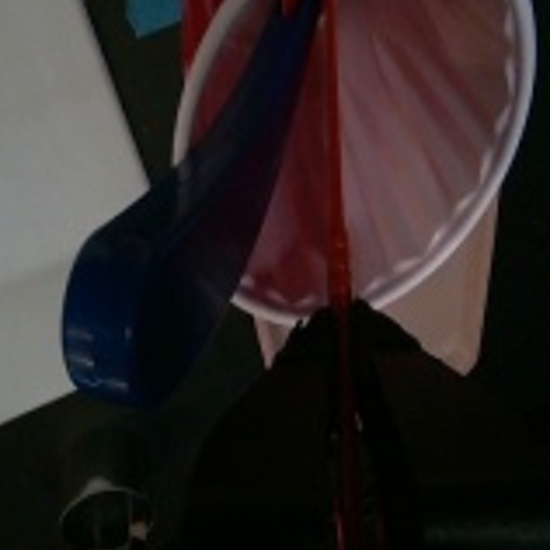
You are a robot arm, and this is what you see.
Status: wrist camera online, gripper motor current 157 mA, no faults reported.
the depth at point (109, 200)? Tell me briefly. 10.5 in, roughly.
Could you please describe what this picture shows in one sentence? A dim close-up shows a cup-like object with a white rim and a pinkish ribbed inside, with a glossy blue object and a thin red rod in front of it, above a dark surface.
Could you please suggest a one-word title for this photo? Clutter
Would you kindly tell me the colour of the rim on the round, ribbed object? White
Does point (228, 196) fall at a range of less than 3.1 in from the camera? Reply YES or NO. NO
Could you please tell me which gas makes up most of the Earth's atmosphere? Nitrogen
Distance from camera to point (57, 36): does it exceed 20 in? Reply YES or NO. NO
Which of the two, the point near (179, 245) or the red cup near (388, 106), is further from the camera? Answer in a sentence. The farther one is the red cup.
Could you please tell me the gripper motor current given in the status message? The gripper motor current is 157 mA.
